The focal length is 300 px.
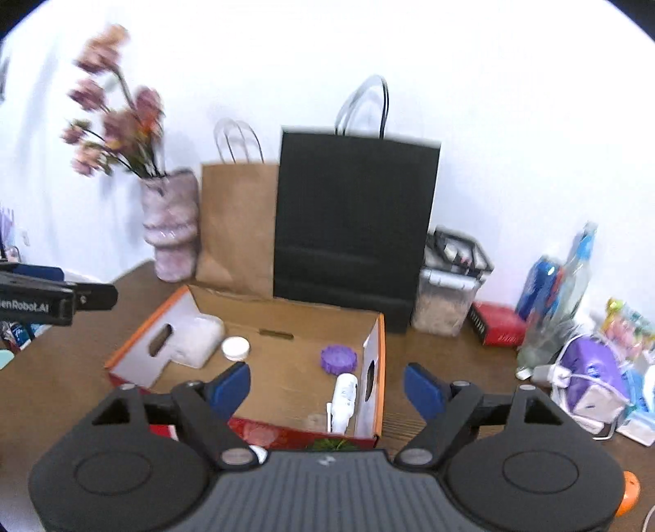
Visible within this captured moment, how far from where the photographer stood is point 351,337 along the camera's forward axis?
1.568 feet

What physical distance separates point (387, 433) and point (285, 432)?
0.141 meters

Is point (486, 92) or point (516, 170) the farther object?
point (516, 170)

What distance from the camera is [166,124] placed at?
22.10 inches

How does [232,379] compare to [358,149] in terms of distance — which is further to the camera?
[358,149]

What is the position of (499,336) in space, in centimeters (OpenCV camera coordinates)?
(30.8, 7.4, 48.9)

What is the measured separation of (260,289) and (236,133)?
0.328 m

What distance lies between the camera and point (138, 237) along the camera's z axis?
0.740 metres

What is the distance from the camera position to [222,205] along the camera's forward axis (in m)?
0.568

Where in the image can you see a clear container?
(443, 303)

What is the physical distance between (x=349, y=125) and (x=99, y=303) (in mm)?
489

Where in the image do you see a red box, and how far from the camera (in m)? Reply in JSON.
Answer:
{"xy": [497, 327], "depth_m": 0.488}

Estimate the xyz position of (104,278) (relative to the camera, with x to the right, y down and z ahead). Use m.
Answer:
(-0.802, -0.061, 0.871)

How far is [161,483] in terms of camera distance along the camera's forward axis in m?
0.043

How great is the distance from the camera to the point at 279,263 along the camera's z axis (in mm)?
534

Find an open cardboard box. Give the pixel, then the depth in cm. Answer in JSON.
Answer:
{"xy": [380, 352], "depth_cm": 37.2}

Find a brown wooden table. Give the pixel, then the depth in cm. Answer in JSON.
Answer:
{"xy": [456, 359], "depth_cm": 46.9}

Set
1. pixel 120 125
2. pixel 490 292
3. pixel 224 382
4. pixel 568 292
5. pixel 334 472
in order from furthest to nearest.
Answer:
pixel 490 292
pixel 568 292
pixel 120 125
pixel 224 382
pixel 334 472

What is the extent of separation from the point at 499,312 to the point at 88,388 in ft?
2.415

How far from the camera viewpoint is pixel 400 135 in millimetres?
477

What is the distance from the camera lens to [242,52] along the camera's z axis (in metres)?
0.452
